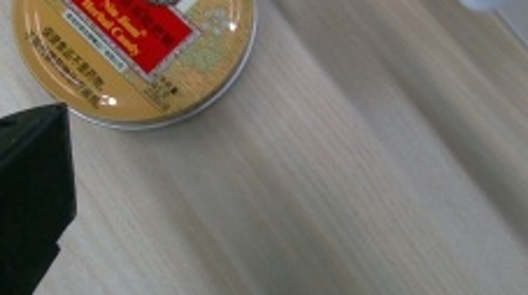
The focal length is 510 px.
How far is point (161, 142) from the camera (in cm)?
16.0
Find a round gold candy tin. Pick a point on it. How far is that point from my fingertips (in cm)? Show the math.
Where the fingertips would meet: at (302, 112), depth ≈ 11.2 cm
Round gold candy tin: at (133, 5), depth ≈ 14.6 cm
Forward = object depth - fingertip depth = 14.6 - 11.2 = 3.4 cm
Right of the fingertips ≈ -4.6 cm
Down from the fingertips ≈ -2.9 cm
Straight-line distance = √(forward² + right² + down²) = √(3.4² + (-4.6)² + (-2.9)²) = 6.4 cm
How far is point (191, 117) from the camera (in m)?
0.162
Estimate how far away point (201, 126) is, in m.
0.162
